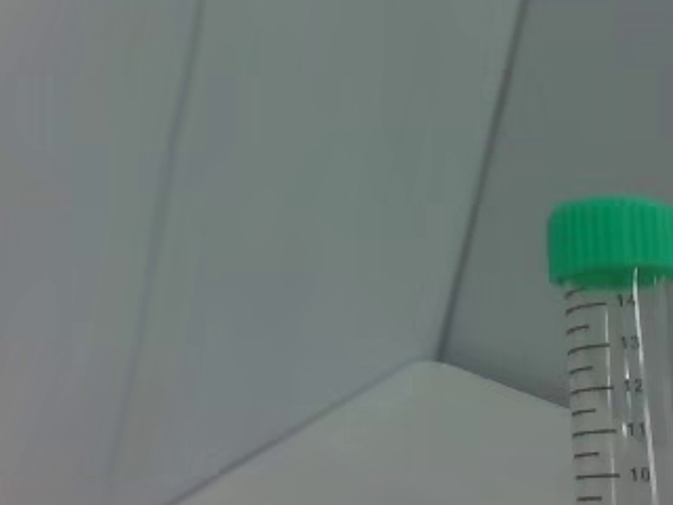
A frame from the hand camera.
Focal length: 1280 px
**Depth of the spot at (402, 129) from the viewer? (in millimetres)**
approximately 739 millimeters

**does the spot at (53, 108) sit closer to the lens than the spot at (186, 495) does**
yes

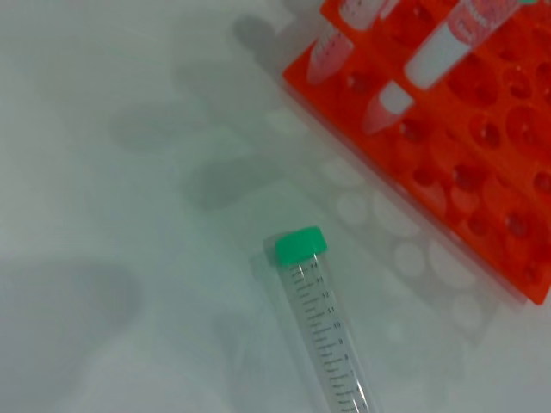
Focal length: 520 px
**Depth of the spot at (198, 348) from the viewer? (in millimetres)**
approximately 203 millimeters

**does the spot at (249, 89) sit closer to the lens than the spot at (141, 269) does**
no

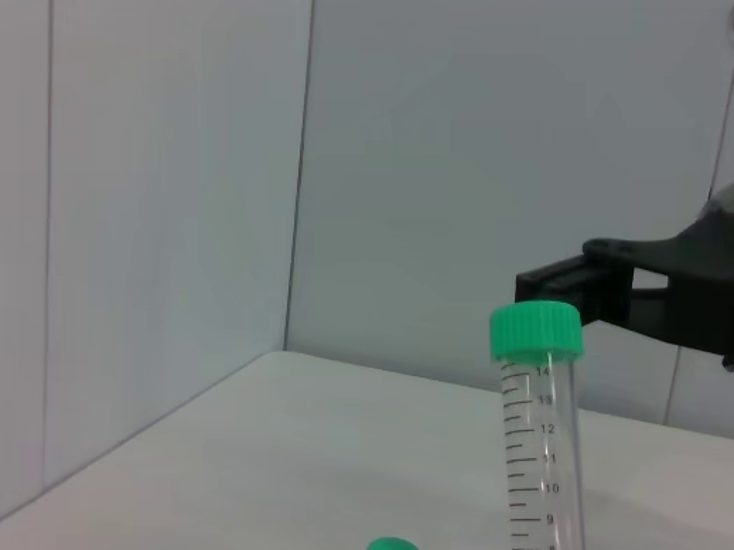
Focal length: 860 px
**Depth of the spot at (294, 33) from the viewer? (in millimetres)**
approximately 811 millimeters

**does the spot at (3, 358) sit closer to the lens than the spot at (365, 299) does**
yes

